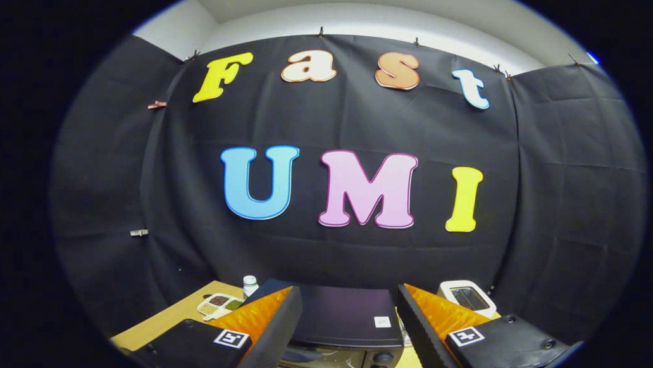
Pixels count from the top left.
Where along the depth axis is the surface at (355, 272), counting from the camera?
approx. 31.1 in

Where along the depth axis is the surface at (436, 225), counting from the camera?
approx. 29.7 in

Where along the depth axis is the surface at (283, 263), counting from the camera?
approx. 32.2 in

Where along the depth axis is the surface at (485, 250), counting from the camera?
approx. 28.6 in

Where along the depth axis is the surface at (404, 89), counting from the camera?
approx. 29.9 in

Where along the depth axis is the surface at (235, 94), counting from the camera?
approx. 32.3 in

